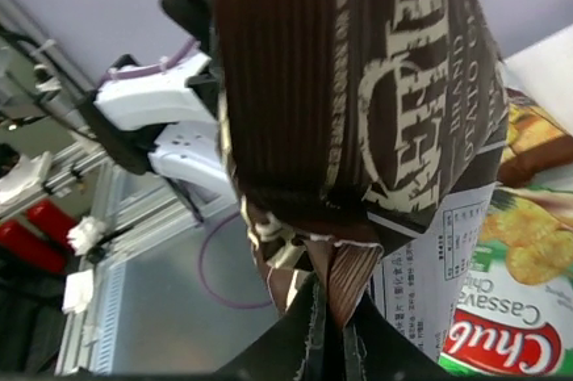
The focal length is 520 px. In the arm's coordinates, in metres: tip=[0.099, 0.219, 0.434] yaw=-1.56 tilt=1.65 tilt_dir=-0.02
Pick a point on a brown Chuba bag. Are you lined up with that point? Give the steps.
Brown Chuba bag: at (363, 104)
Going straight down, the gripper lands: below the image
Gap right in the image ~ 0.036 m
Gap up in the image ~ -0.018 m (measured parallel to the ground, though from here the point appears above the landing spot)
Image right, in the arm's axes = (cos(yaw), sin(yaw)) = (cos(-1.56), sin(-1.56)) = (0.011, -1.000)
Image up, in the arm's axes = (-sin(yaw), cos(yaw)) = (1.000, 0.011)
Move = gap right * image right + gap up * image up = 0.036 * (0.011, -1.000) + (-0.018) * (1.000, 0.011) = (-0.018, -0.036) m
Target = tip + move = (0.099, 0.219) + (-0.018, -0.036) = (0.081, 0.183) m
Length of the move = sqrt((-0.018)**2 + (-0.036)**2) = 0.040 m
Lined up (within 0.02 m)? 0.040 >= 0.02, so no
